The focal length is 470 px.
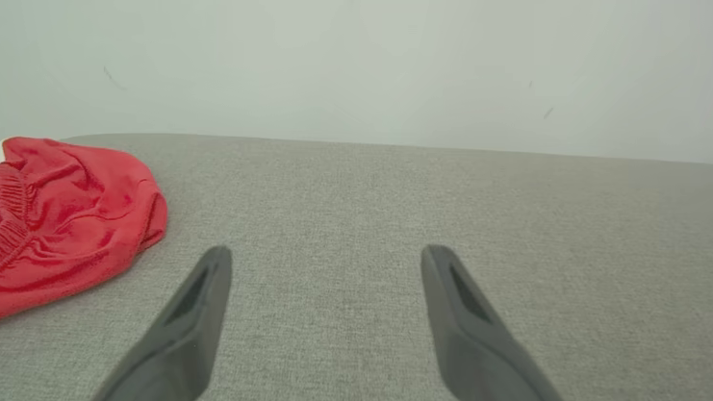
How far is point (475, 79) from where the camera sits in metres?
0.629

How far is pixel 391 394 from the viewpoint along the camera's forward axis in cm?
21.1

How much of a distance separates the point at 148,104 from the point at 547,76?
523 millimetres

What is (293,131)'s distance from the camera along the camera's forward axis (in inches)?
25.61

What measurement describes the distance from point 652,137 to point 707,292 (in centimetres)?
44.4

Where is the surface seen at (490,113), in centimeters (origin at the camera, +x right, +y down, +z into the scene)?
(17.5, -11.2, 64.7)

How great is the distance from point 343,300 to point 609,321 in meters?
0.145

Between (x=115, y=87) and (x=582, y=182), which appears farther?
(x=115, y=87)

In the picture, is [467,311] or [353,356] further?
[353,356]

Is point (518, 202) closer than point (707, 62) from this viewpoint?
Yes

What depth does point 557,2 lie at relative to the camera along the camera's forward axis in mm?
593

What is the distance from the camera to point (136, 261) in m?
0.278

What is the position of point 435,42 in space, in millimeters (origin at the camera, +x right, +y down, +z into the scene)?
(96, -193, 609)

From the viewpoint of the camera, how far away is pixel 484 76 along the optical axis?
2.058ft

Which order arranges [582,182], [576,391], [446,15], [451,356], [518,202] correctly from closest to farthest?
1. [451,356]
2. [576,391]
3. [518,202]
4. [582,182]
5. [446,15]

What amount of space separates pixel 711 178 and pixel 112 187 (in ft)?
1.714

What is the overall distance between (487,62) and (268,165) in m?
0.349

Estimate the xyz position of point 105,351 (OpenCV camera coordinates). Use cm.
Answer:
(-12.6, 7.6, 22.0)

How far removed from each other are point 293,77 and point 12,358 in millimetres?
480

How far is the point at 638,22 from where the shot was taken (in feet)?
1.985

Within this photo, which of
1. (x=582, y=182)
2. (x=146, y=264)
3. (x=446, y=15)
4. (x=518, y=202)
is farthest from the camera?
(x=446, y=15)

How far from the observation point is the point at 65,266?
242 mm

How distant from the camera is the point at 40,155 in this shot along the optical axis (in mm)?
351
